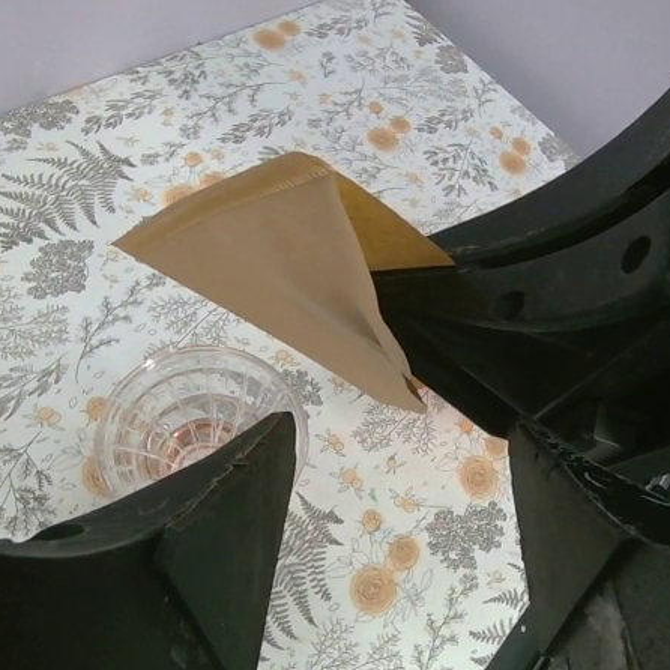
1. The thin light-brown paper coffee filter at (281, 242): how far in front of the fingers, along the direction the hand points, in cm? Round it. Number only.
3
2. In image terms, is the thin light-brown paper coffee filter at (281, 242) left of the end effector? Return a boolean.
true
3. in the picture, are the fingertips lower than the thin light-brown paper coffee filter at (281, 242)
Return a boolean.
true
